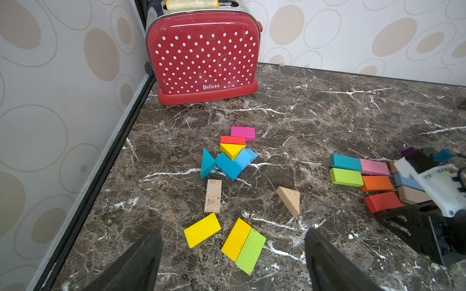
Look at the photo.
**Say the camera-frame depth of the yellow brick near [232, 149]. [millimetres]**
Approximately 358mm

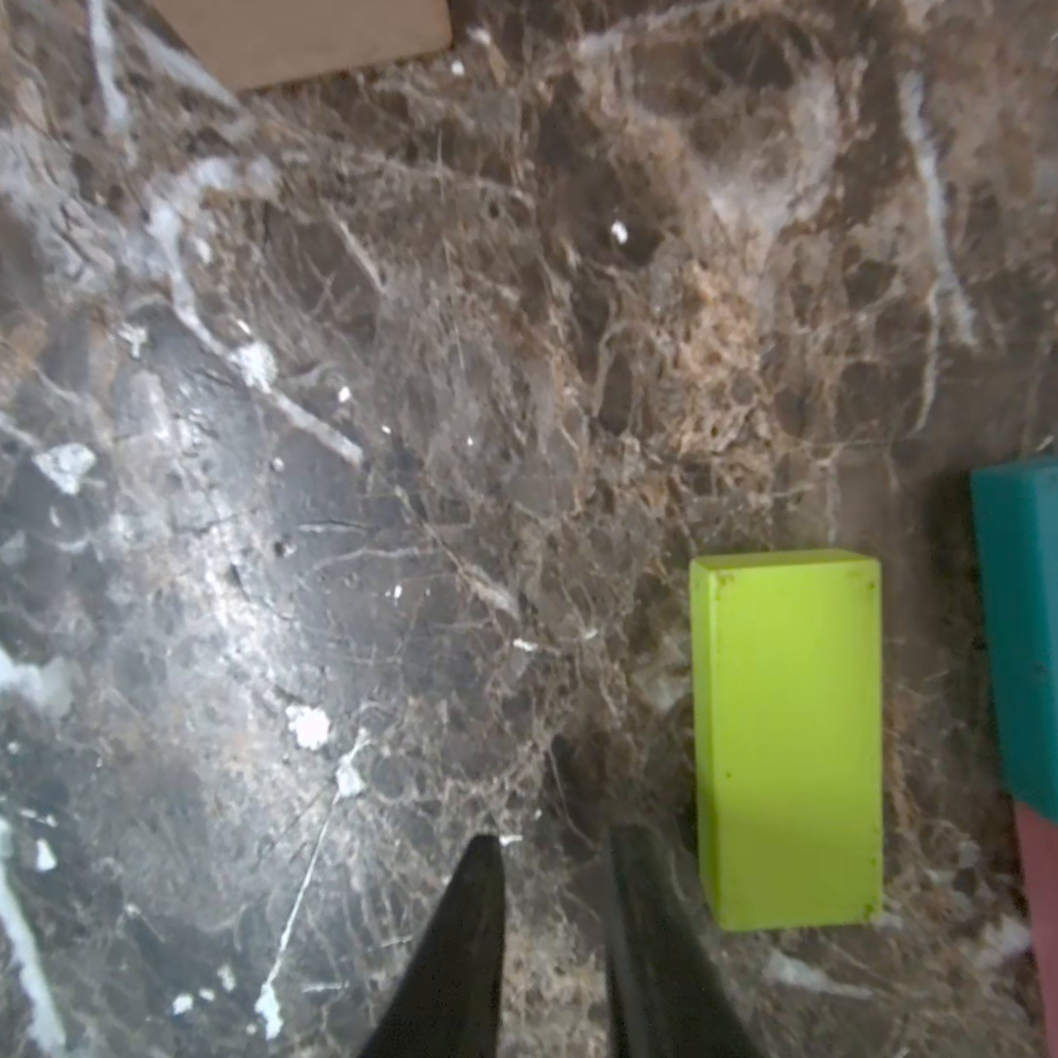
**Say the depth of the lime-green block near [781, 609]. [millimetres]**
Approximately 102mm

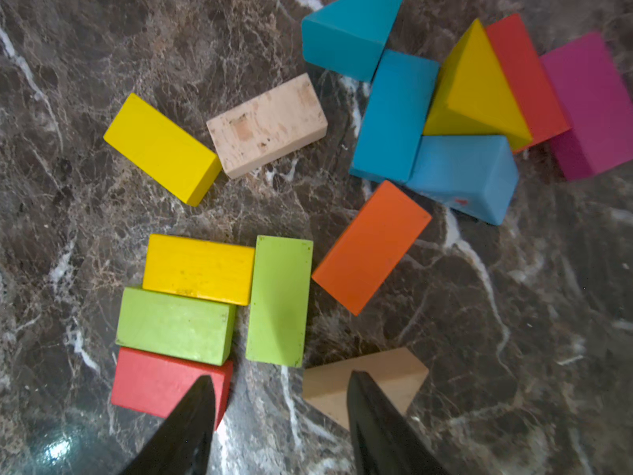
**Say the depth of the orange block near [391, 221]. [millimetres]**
Approximately 132mm

